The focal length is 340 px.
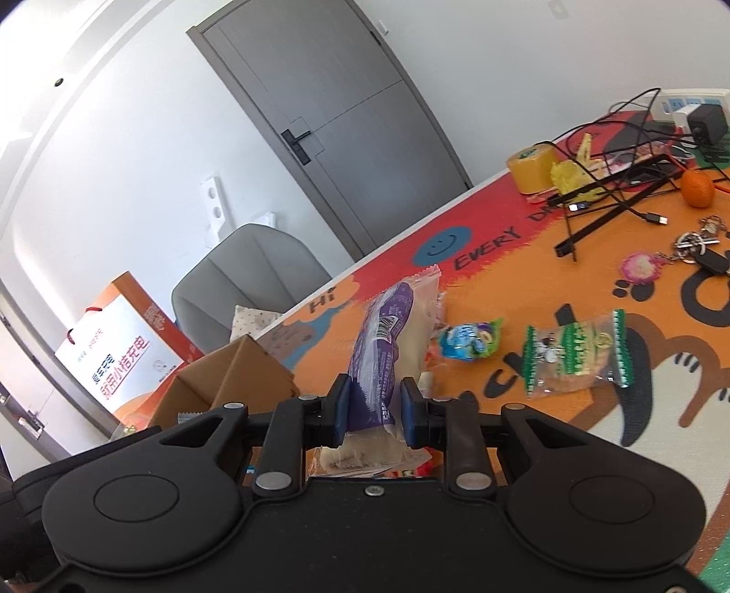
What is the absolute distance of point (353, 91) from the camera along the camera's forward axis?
1.649 meters

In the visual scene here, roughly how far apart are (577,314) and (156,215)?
2189mm

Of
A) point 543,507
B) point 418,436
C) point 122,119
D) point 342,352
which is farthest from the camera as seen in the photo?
point 122,119

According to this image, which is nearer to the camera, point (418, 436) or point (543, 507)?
point (543, 507)

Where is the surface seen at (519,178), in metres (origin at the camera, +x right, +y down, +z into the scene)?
(0.209, -0.177, 0.438)

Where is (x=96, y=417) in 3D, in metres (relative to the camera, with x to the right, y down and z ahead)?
(-2.376, 0.993, 2.047)

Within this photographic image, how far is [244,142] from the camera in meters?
1.674

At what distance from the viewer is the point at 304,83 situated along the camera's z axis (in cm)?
158.6

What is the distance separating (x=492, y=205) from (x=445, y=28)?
992mm

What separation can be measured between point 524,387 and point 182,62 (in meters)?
2.216

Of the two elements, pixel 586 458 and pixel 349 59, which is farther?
pixel 349 59

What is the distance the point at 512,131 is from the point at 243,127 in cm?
140.7

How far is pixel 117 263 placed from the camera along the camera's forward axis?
179.9 cm

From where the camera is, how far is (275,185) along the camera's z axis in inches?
71.40

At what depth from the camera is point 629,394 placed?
170mm

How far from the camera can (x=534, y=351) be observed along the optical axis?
8.80 inches

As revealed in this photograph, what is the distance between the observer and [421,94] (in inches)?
65.97
